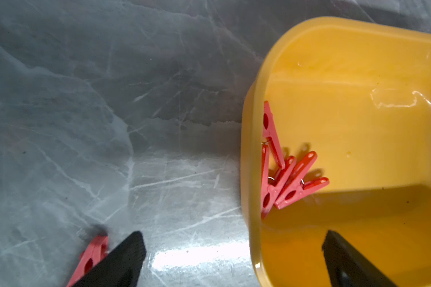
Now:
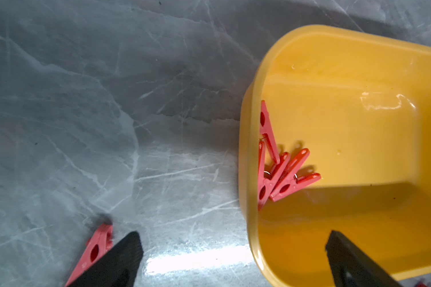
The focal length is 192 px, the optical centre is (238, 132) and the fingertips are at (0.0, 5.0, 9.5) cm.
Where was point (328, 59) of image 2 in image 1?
[338, 54]
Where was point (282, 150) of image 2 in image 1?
[287, 153]
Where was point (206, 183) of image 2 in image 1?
[206, 190]
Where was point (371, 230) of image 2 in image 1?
[384, 237]
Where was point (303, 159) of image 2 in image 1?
[310, 163]
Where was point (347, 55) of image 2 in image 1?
[360, 49]
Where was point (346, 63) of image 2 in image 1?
[358, 58]
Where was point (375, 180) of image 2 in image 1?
[388, 183]
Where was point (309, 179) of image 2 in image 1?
[317, 184]
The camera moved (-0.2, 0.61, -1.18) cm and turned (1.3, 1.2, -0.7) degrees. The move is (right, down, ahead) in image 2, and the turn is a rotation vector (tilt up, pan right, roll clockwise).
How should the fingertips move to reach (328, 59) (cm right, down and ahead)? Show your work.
Same point in image 1: (338, 54)
Lens distortion: small
With the camera's turn undone = (338, 54) rotated by (-1.3, -1.2, 0.7) degrees = (333, 61)
Parallax in x = 333 - 328 = 5 px, too small to triangulate
Estimated depth ≈ 15.2 cm
Right of the camera ≈ 7.1 cm
Down from the camera ≈ -5.4 cm
From the fingertips = (right, down, depth) - fingertips = (7.1, -5.4, 15.2) - (0.0, 5.0, 9.5) = (7.1, -10.4, 5.7) cm
Is that point where the fingertips would close? no
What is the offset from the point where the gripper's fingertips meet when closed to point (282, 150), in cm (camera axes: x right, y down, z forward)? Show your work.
Same point in image 1: (287, 153)
Lens distortion: small
With the camera's turn undone = (287, 153) rotated by (-1.3, -1.2, 0.7) degrees = (283, 158)
Parallax in y = 158 - 150 = 8 px, too small to triangulate
Estimated depth ≈ 18.3 cm
Right of the camera = (x - centre x) * depth / focal length = (282 - 238) * 18.3 / 192 = 4.2 cm
Down from the camera = (y - centre y) * depth / focal length = (150 - 132) * 18.3 / 192 = 1.7 cm
From the fingertips = (right, down, depth) - fingertips = (4.2, 1.7, 18.3) - (0.0, 5.0, 9.5) = (4.2, -3.3, 8.8) cm
Is that point where the fingertips would close? no
